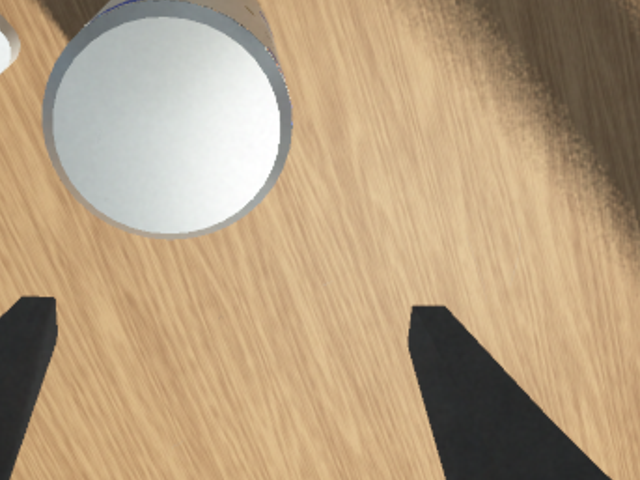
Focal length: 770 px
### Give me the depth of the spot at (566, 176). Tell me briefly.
36.1cm.

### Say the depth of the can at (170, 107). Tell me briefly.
About 21.5cm.

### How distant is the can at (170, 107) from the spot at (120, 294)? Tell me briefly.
About 16.9cm.

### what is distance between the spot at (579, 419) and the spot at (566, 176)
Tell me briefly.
13.8cm or so.

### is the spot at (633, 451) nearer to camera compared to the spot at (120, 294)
No.

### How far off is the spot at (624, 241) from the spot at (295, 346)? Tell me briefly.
Somewhere around 16.4cm.

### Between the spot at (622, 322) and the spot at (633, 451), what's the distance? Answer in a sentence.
My estimate is 8.1cm.

